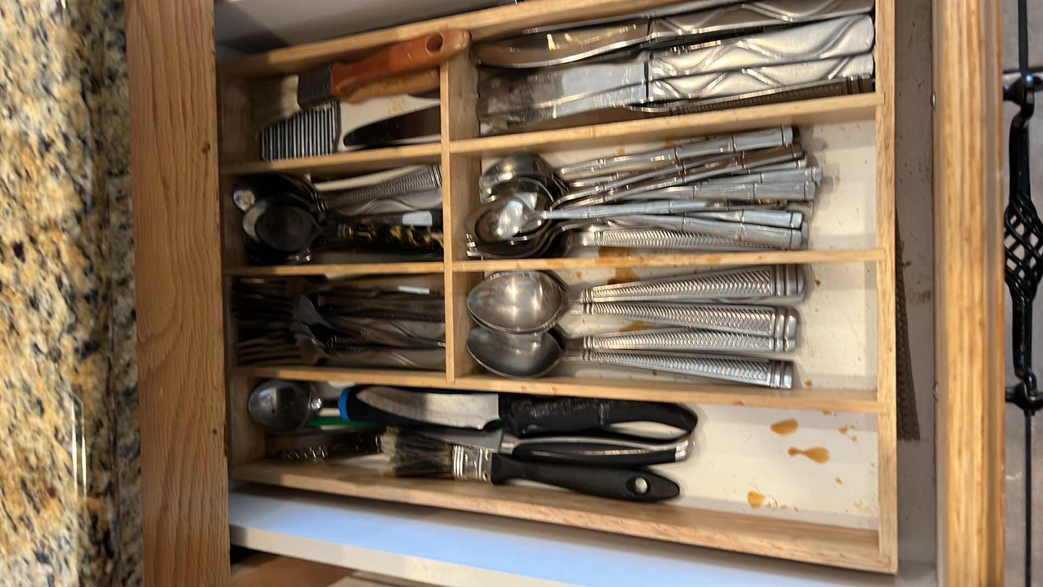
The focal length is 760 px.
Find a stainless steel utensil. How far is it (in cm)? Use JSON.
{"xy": [552, 355], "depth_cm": 46.1}
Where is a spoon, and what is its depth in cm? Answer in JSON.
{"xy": [667, 300], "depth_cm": 44.1}
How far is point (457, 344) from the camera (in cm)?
46.0
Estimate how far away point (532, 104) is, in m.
0.46
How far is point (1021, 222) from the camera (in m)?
0.37
